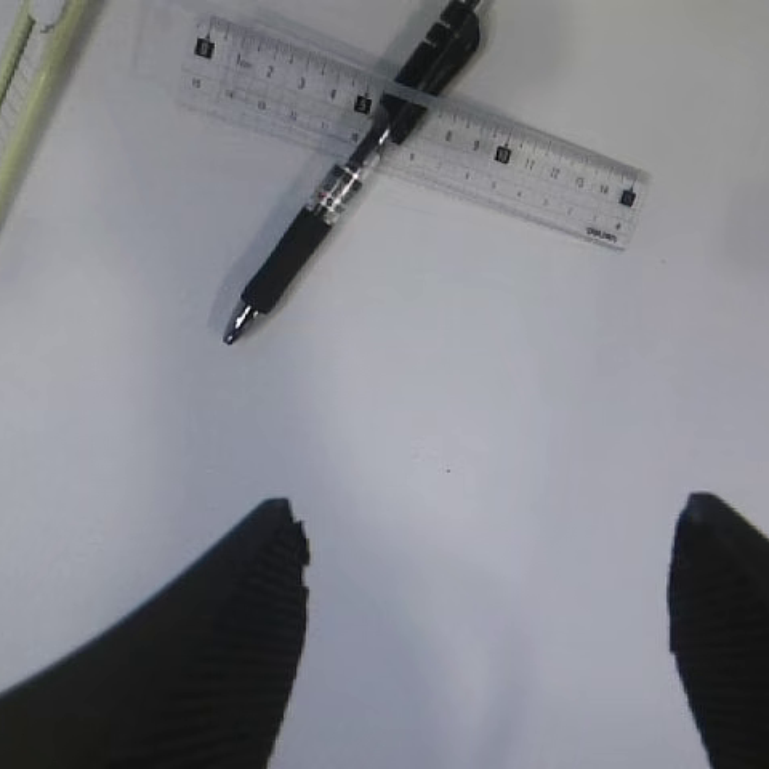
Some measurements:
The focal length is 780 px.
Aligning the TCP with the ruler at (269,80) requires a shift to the left.
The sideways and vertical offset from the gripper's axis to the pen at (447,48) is 0.01 m to the left and 0.06 m up.
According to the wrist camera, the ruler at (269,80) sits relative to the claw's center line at 0.05 m up.
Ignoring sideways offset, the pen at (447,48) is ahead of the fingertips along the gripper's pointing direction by 0.18 m.
